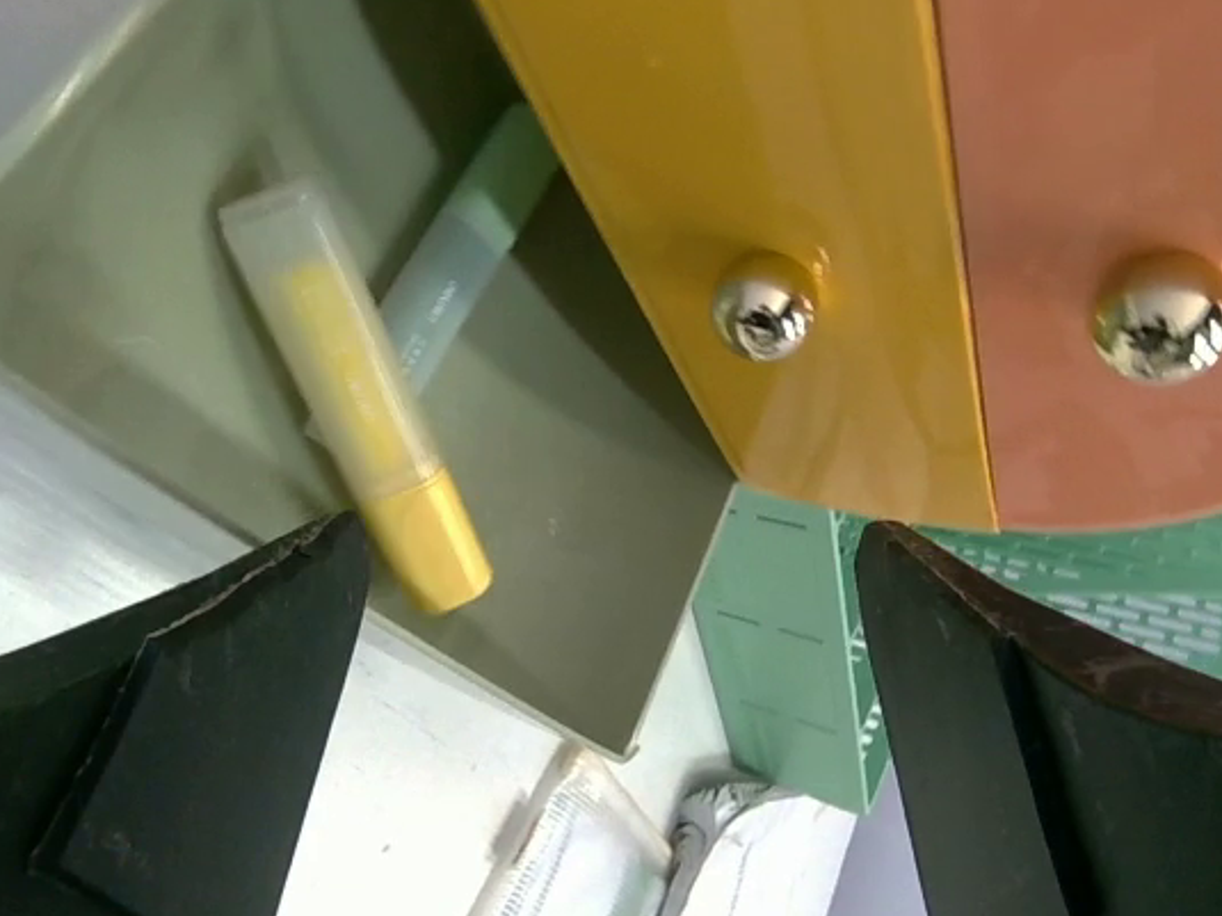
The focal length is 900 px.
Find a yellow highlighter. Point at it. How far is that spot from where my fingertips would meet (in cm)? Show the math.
Where the fingertips would meet: at (608, 536), depth ≈ 14.9 cm
Yellow highlighter: at (284, 238), depth ≈ 19.0 cm
Forward = object depth − fingertip depth = 19.0 − 14.9 = 4.1 cm
Right of the fingertips ≈ -7.0 cm
Down from the fingertips ≈ -5.9 cm
Total distance = √(forward² + right² + down²) = √(4.1² + (-7.0)² + (-5.9)²) = 10.0 cm
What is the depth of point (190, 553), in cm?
23.3
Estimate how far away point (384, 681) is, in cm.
30.0
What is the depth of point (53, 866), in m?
0.073
